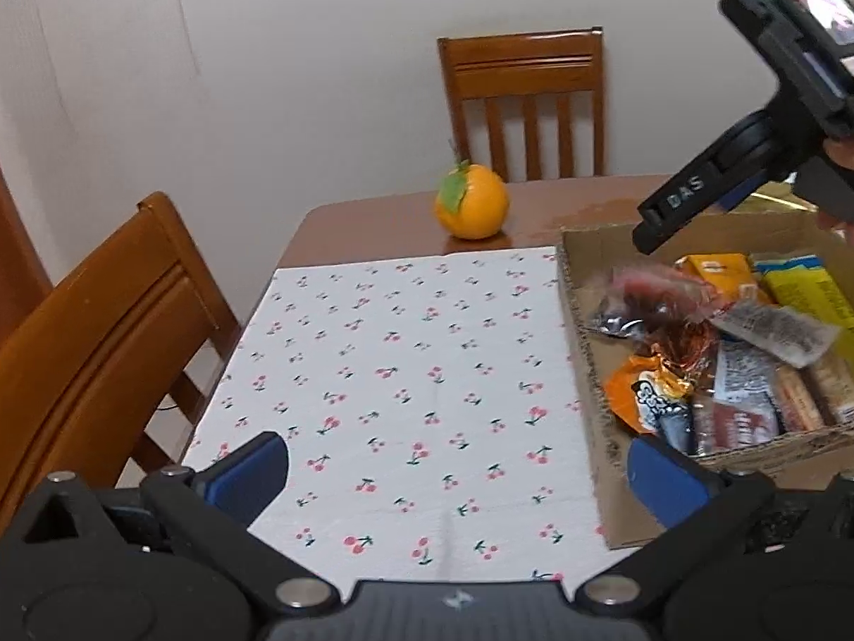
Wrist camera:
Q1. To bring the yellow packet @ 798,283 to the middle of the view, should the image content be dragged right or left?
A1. left

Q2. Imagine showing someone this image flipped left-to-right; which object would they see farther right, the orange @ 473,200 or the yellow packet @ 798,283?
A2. the orange

